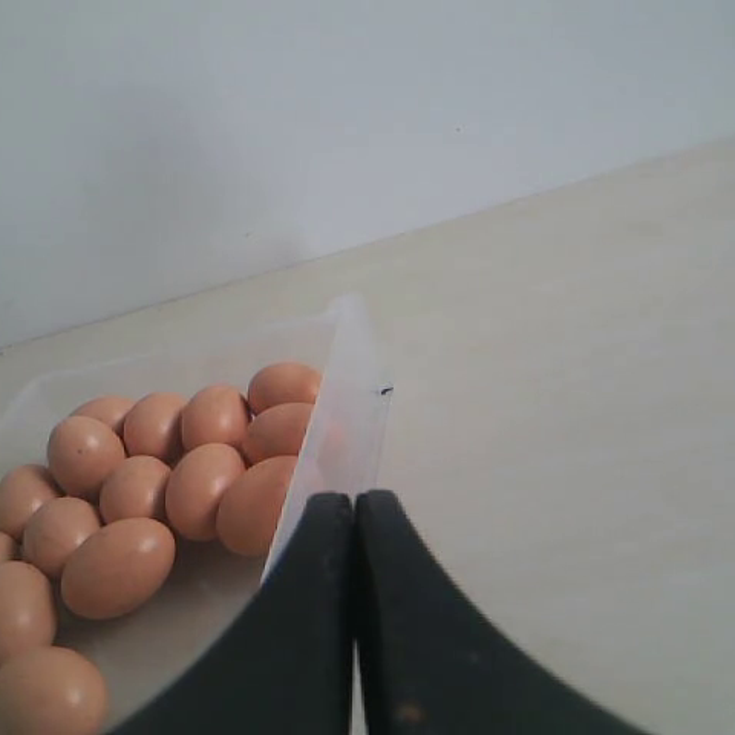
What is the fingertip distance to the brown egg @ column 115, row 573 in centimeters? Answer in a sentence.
The brown egg @ column 115, row 573 is located 28.1 cm from the end effector's fingertips.
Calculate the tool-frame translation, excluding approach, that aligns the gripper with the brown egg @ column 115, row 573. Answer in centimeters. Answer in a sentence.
Aligning the claw with the brown egg @ column 115, row 573 in gripper coordinates takes 10.8 cm left and 16.1 cm down.
